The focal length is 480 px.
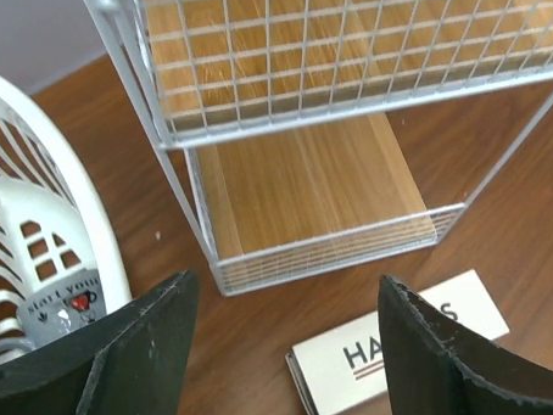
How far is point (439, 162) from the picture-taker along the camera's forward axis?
0.463 metres

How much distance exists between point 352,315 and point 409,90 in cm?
24.5

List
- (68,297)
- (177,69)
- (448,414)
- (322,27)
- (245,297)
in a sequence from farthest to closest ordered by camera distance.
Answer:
(245,297) → (68,297) → (322,27) → (177,69) → (448,414)

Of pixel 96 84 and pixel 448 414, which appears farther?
pixel 96 84

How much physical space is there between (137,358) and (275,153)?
14.80 inches

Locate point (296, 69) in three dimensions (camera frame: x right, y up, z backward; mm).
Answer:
(8, 52, -180)

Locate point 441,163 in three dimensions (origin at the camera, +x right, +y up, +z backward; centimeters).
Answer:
(16.5, 4.4, -46.2)

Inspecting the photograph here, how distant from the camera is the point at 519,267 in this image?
0.418m

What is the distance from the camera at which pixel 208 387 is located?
37.6 centimetres

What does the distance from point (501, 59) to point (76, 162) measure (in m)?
0.227

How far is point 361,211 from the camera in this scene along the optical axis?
43.2 cm

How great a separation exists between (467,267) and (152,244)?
28.1 cm

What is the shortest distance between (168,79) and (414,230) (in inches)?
11.76

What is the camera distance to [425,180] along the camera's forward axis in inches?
17.84

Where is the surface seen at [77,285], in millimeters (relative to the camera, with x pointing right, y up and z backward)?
(-136, -53, -335)

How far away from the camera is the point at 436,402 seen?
0.081 metres

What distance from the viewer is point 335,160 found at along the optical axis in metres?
0.458

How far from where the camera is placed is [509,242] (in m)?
0.428

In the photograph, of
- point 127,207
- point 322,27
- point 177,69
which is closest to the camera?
point 177,69

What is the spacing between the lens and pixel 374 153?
454 millimetres

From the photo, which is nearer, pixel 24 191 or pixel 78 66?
pixel 24 191

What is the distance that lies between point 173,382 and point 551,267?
406 millimetres

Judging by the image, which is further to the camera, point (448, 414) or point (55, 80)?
point (55, 80)
